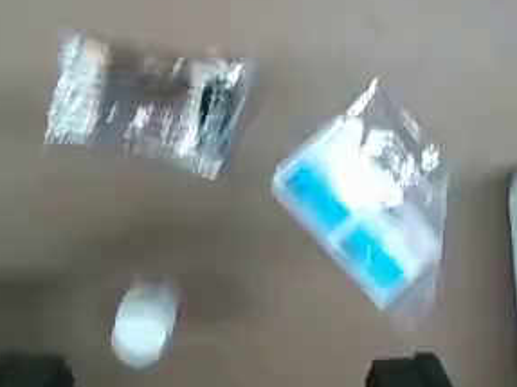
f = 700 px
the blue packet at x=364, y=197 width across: 11 centimeters
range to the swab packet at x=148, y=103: 43 centimeters
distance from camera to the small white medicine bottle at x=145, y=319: 37 centimeters
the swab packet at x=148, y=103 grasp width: 7 centimeters
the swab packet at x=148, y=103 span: 12 centimeters
